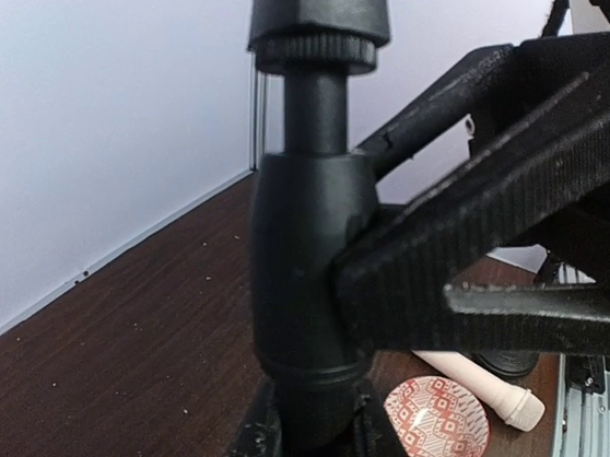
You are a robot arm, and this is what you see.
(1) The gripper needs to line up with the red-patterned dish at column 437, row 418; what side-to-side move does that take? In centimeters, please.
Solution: Right by 13.9 cm.
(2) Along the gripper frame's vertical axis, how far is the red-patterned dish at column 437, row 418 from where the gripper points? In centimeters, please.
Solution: Down by 27.8 cm.
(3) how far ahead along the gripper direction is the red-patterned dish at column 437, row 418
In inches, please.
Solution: About 6.4 in.
